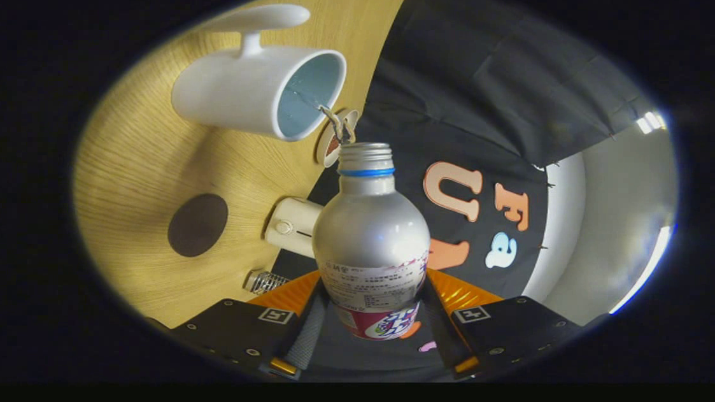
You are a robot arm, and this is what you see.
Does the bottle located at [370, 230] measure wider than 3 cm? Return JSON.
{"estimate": true}
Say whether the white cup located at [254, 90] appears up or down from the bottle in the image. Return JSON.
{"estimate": "up"}
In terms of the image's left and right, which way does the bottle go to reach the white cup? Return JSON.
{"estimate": "left"}
